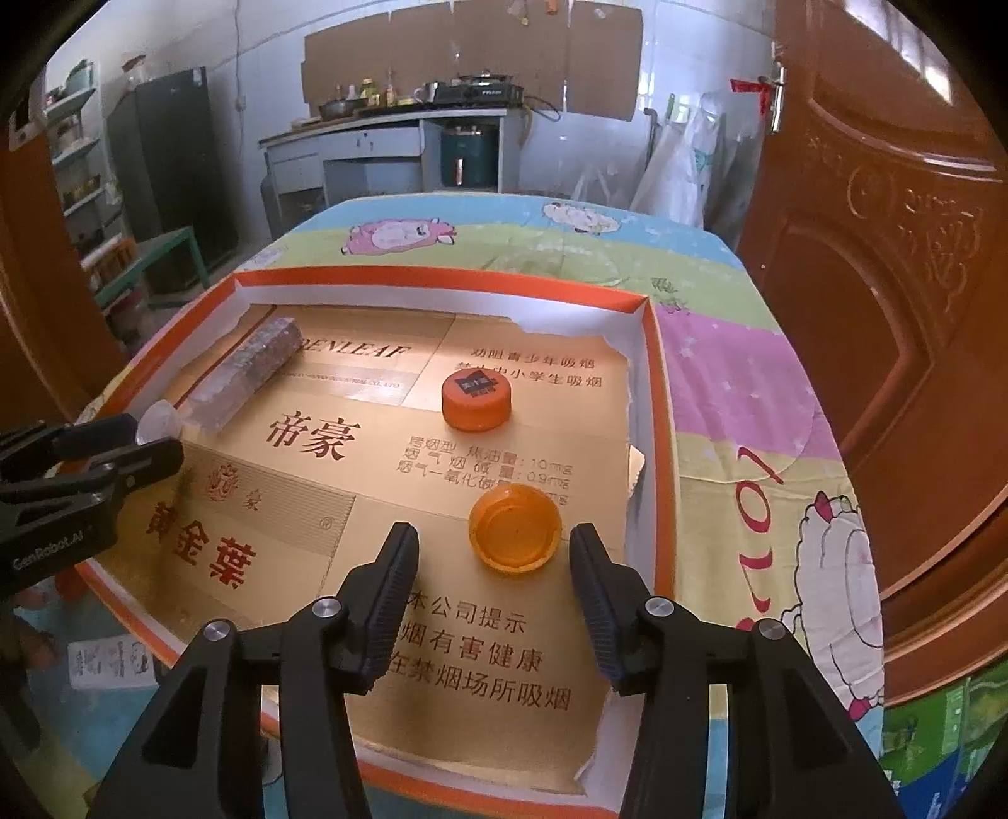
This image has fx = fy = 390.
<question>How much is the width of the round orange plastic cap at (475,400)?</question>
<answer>2.9 cm, roughly.</answer>
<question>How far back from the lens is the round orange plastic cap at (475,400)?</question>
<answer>That's 15.6 cm.</answer>
